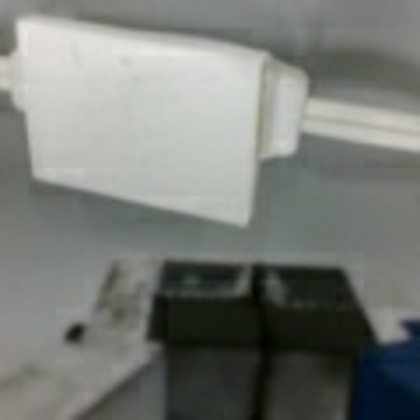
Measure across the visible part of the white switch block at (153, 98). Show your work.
Physical size ≈ 3.0 cm
Opposite edges: (130, 202), (167, 38)
Size in the image = √((167 - 130)² + (202 - 38)²) = 168 px
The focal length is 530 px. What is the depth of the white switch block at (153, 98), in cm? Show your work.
Distance = focal length × physical size / size in the image = 530 × 3.0 / 168 = 9.5 cm
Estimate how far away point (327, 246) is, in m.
0.13
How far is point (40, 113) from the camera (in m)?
0.09
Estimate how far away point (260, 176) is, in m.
0.12
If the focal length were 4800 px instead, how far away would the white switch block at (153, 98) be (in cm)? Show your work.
Distance = focal length × physical size / size in the image = 4800 × 3.0 / 168 = 85.7 cm
